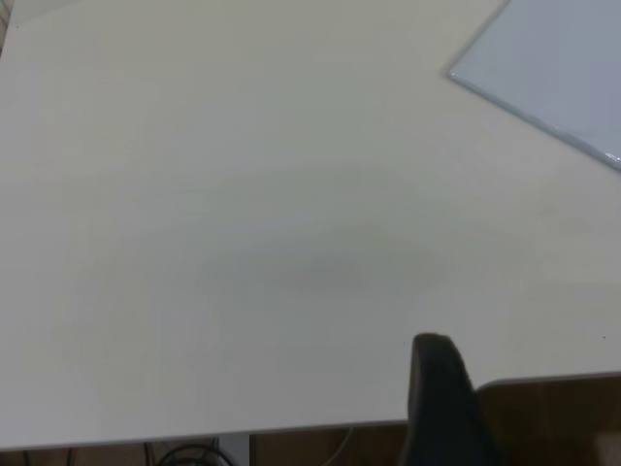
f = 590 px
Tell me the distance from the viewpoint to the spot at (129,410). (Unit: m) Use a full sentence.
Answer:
Looking through the camera, the spot at (129,410) is about 0.458m away.
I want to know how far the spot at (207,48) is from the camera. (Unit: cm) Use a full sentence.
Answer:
From the lens, the spot at (207,48) is about 61.2cm away.
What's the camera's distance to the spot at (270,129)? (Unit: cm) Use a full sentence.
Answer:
From the lens, the spot at (270,129) is about 56.6cm away.
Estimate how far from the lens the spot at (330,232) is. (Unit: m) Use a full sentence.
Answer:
The distance between the lens and the spot at (330,232) is 0.516m.
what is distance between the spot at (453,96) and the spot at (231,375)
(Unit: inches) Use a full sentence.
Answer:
Taking depth into account, the spot at (453,96) and the spot at (231,375) are 13.0in apart.
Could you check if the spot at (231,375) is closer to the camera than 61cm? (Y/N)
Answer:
Y
